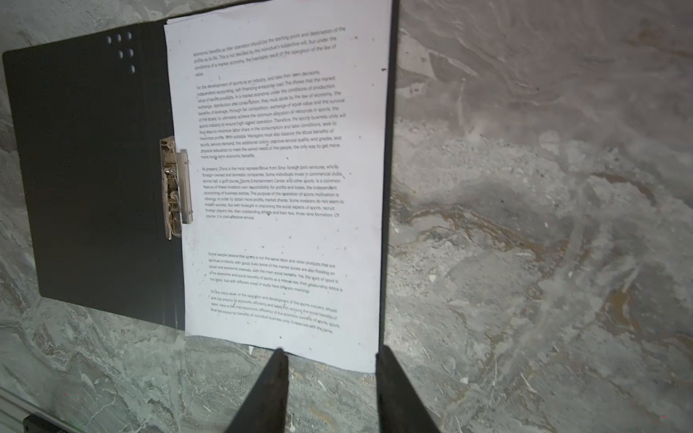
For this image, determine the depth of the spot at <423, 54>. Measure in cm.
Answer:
19.5 cm
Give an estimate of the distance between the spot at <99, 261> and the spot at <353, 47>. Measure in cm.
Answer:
37.7 cm
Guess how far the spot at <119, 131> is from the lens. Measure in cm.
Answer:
26.7 cm
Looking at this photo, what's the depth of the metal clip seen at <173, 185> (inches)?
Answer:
10.2 in
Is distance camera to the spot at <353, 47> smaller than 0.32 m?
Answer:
Yes
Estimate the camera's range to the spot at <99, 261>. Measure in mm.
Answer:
302 mm
